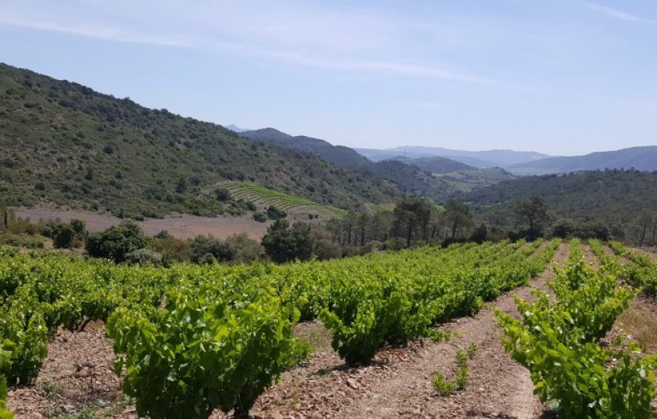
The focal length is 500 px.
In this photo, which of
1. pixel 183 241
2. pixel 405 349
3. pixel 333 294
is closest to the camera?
pixel 405 349

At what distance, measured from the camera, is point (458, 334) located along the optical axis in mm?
10266

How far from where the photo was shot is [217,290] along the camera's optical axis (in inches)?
374

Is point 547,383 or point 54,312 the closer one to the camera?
point 547,383

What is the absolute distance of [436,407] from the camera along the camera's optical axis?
668 cm

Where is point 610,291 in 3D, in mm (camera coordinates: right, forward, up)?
(6703, 11805, -1938)

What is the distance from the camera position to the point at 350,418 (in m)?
6.35

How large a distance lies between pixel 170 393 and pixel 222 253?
171 ft

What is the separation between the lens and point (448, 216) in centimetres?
7144

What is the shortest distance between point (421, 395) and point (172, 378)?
3.87 m

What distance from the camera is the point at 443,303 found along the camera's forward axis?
1372 cm

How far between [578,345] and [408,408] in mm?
2352

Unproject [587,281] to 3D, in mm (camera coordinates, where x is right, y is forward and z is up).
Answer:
(6968, 13383, -1933)

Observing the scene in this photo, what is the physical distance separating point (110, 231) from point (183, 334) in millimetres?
46191

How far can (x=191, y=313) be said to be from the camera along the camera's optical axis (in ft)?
18.0

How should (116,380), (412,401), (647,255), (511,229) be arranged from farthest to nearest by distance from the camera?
(511,229) → (647,255) → (116,380) → (412,401)

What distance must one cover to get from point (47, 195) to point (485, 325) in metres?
73.0

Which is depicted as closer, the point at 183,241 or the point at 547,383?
the point at 547,383

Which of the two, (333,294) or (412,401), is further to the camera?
(333,294)

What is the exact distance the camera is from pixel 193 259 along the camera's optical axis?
53.4 meters

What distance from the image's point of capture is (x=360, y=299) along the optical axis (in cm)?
1018

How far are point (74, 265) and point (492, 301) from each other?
19.6m

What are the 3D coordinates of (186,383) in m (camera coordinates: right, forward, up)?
(-1.46, 5.13, -1.80)
